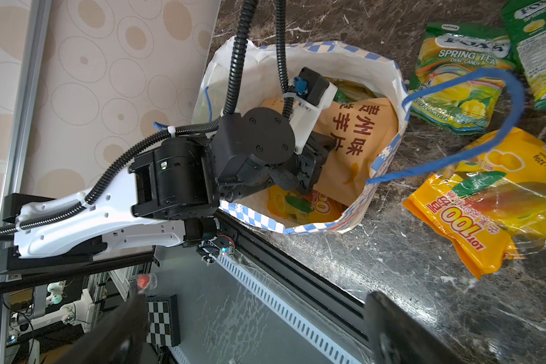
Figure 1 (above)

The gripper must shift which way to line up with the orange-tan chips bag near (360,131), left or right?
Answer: right
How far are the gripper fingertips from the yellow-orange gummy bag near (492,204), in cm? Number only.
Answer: 36.8
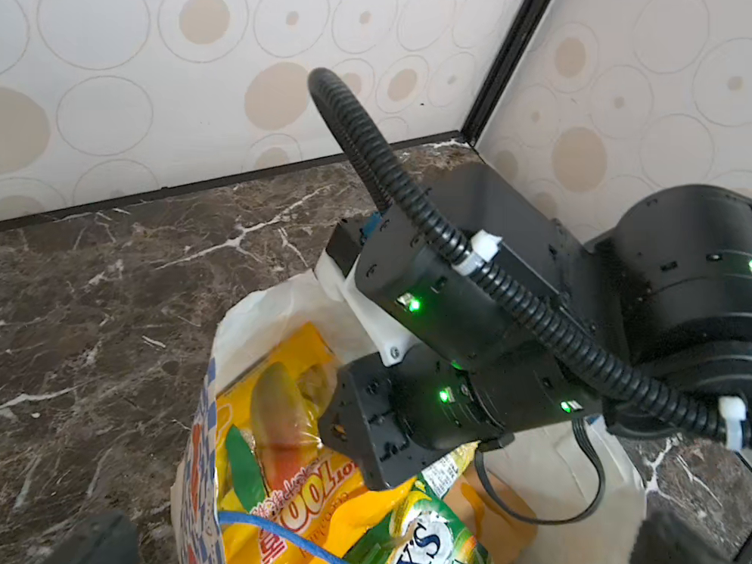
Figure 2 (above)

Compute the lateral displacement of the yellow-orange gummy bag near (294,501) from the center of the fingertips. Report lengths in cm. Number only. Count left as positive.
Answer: 5.7
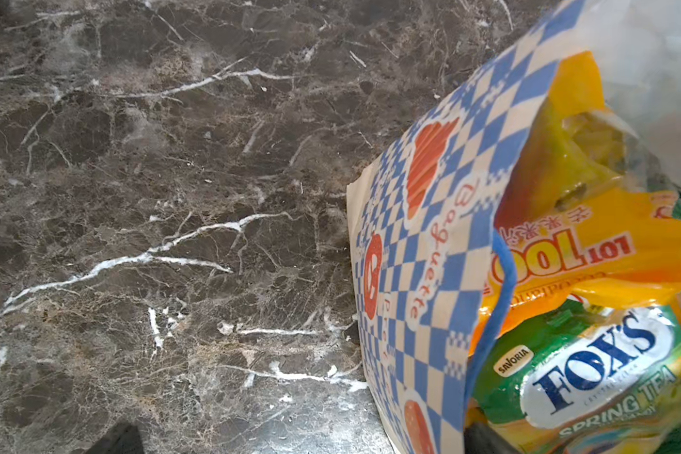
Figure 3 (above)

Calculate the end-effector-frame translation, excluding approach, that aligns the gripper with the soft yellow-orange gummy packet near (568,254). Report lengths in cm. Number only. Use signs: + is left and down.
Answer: [-15.5, -0.6]
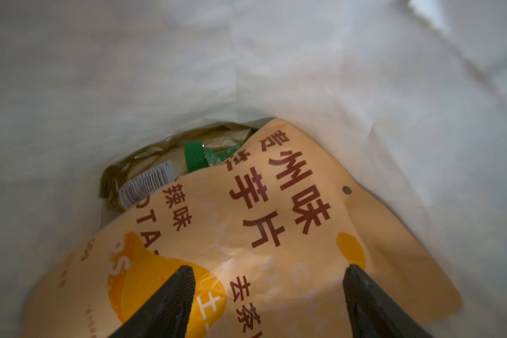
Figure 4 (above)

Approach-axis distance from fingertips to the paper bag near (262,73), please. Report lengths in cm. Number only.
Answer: 6.9
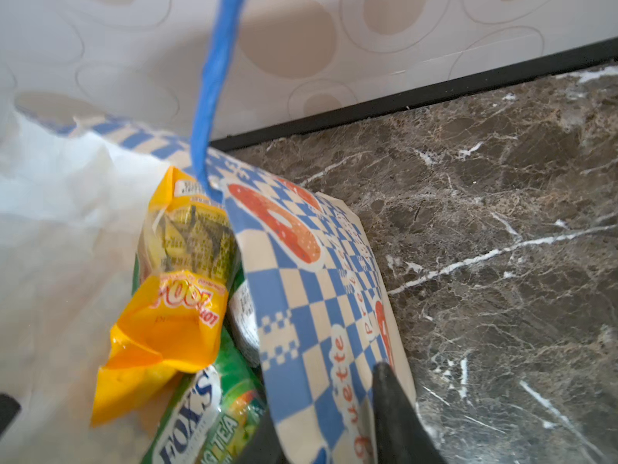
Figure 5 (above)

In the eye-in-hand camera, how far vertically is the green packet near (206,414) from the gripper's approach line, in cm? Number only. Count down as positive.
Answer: 8.8
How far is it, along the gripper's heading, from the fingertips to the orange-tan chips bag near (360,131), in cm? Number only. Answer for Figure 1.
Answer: 27.2
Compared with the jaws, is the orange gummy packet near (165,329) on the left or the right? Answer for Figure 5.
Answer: left
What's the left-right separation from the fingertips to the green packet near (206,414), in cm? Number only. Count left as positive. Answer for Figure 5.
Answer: 8.5
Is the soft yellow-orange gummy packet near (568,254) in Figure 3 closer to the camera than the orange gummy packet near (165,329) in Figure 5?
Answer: Nope
